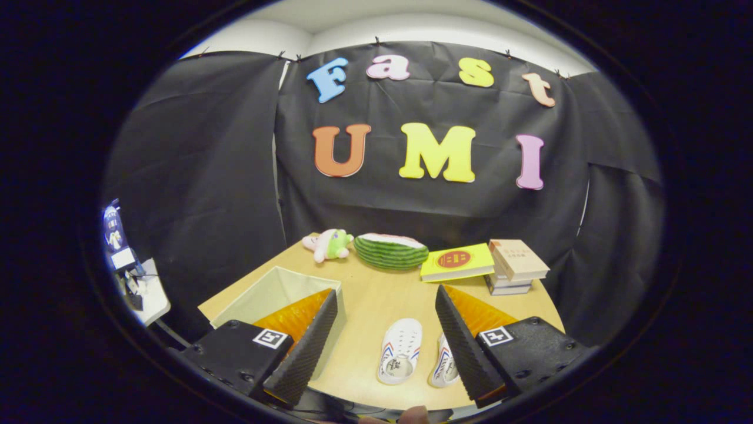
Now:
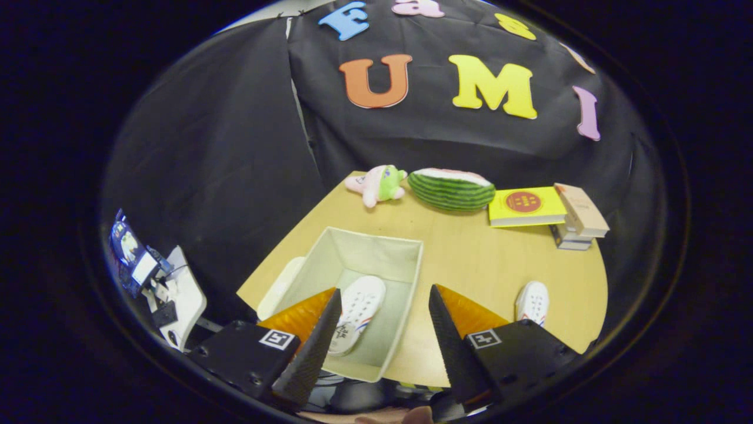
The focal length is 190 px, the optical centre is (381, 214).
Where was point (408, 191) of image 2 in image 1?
[353, 252]
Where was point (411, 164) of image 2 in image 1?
[358, 230]
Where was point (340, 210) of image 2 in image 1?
[294, 263]
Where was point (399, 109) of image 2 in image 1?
[355, 179]
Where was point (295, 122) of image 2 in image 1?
[269, 179]
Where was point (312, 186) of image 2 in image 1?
[276, 240]
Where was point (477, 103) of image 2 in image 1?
[420, 173]
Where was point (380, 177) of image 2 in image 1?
[330, 238]
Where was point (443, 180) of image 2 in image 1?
[379, 243]
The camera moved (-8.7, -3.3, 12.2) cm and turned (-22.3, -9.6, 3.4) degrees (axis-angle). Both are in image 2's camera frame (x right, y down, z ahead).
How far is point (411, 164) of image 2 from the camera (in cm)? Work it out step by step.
Same point in image 1: (358, 230)
Lens distortion: too large to triangulate
Estimated depth ~ 84.0 cm
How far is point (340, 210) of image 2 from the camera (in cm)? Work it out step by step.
Same point in image 1: (294, 263)
Lens distortion: too large to triangulate
Estimated depth ~ 71.4 cm
